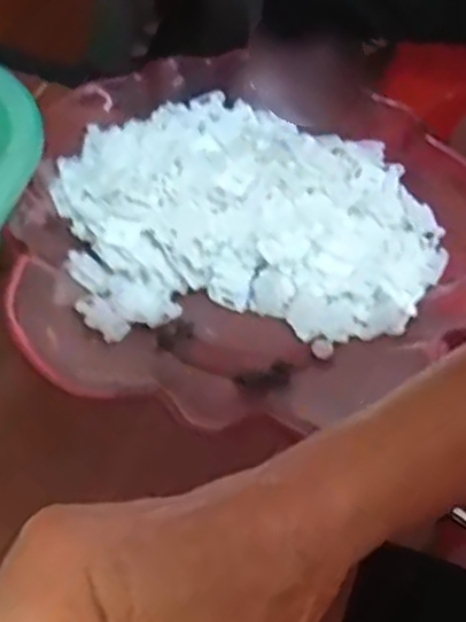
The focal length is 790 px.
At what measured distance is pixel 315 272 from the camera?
42.5cm

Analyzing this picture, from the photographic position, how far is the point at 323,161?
1.471 ft

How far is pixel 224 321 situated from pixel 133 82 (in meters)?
0.150

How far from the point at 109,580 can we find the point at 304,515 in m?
0.056

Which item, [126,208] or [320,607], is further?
[126,208]

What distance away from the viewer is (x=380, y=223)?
43.6 cm

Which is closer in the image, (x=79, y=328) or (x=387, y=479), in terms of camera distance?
(x=387, y=479)

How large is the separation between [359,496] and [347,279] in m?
0.207

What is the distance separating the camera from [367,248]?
0.426 m

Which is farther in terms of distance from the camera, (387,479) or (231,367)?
(231,367)

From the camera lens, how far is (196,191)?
0.433m

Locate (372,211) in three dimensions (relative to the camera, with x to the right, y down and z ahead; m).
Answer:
(0.079, -0.056, 0.438)

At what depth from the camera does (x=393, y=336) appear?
41.2 cm

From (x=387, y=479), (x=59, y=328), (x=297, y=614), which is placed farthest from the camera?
(x=59, y=328)

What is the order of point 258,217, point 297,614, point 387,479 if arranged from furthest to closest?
point 258,217, point 387,479, point 297,614

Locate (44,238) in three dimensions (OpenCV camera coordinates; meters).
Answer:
(-0.098, -0.038, 0.416)

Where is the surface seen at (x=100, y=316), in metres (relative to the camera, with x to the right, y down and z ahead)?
(-0.067, 0.002, 0.408)

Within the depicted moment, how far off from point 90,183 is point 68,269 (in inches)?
1.96

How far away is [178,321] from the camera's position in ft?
1.396

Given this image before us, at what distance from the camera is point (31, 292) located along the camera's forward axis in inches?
15.10

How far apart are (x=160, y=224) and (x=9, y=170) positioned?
0.312 ft

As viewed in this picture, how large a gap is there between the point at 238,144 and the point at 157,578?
0.303 m

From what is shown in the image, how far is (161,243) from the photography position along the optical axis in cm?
42.3
